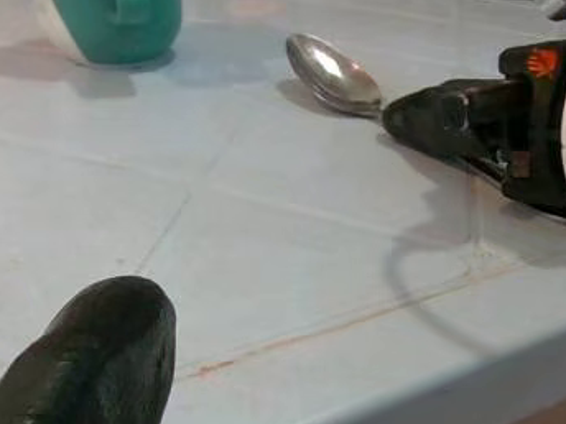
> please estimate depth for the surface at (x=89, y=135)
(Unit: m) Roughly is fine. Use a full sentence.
From the viewpoint of this photo, the surface at (x=89, y=135) is 0.32 metres away.
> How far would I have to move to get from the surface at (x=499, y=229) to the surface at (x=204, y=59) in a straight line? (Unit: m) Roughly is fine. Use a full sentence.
The segment joining the surface at (x=499, y=229) and the surface at (x=204, y=59) has a length of 0.23 metres.
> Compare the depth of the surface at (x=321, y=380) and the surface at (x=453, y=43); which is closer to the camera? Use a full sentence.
Out of the surface at (x=321, y=380) and the surface at (x=453, y=43), closest to the camera is the surface at (x=321, y=380).
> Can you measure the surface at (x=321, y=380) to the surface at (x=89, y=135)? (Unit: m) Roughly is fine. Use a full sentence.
The surface at (x=321, y=380) and the surface at (x=89, y=135) are 0.18 metres apart.
